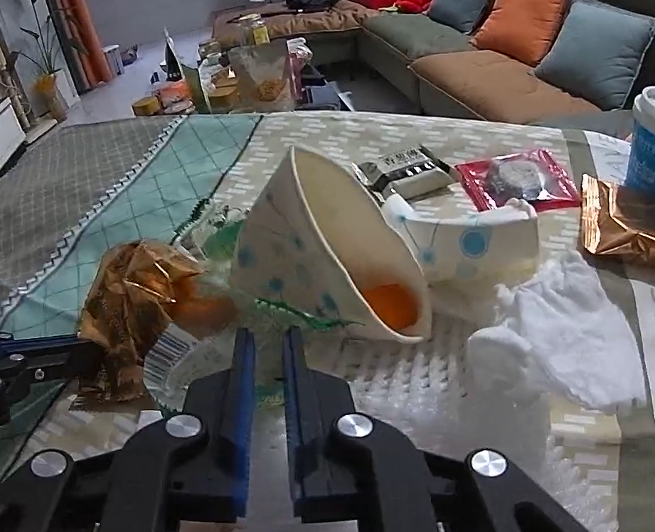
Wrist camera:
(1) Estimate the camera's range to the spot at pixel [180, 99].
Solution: Its depth is about 1152 mm.
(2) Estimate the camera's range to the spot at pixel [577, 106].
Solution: Its depth is about 1084 mm.
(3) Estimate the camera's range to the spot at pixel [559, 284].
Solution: Its depth is about 141 mm.
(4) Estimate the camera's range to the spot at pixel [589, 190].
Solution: Its depth is about 267 mm.
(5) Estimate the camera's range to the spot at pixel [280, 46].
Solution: Its depth is about 1073 mm.
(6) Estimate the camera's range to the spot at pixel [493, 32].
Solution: Its depth is about 1508 mm.
